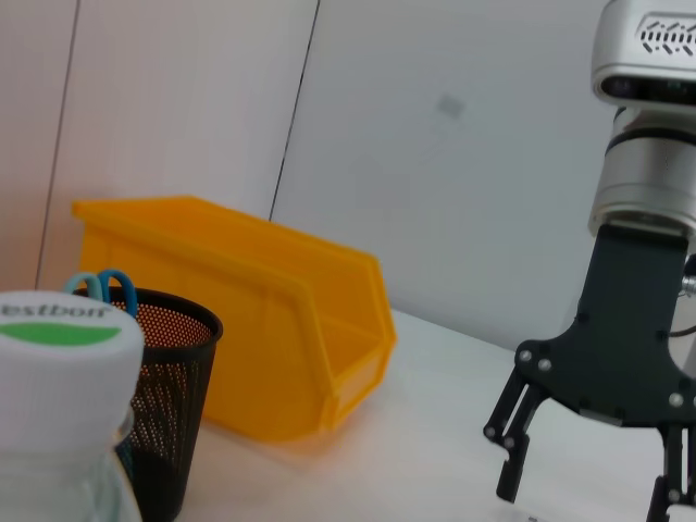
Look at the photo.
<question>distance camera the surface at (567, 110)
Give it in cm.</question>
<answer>About 75.9 centimetres from the camera.</answer>
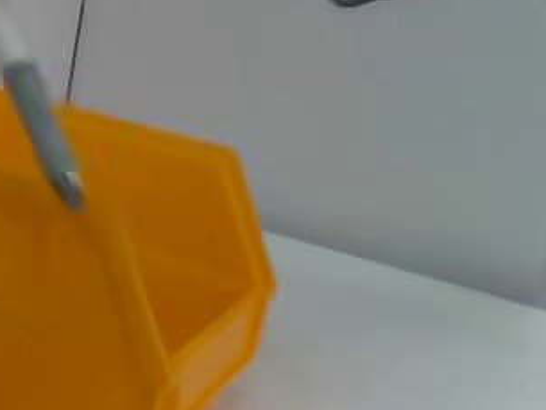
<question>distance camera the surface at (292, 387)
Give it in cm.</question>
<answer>About 56.6 centimetres from the camera.</answer>
